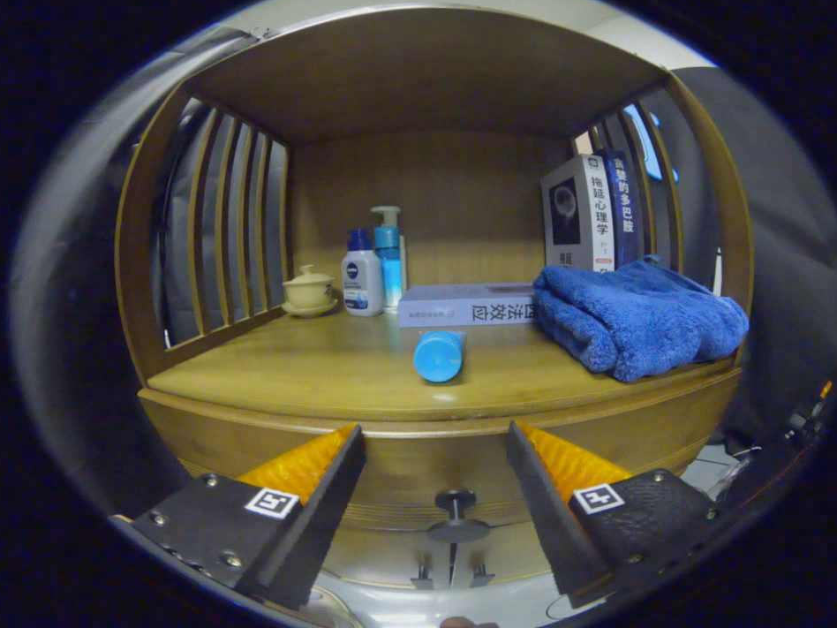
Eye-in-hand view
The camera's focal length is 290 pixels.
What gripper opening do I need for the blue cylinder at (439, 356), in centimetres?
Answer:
3.1 centimetres
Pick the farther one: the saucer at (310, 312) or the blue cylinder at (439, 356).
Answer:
the saucer
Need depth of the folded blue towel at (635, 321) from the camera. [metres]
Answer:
0.154 metres
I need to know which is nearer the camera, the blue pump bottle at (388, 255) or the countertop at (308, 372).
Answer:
the countertop
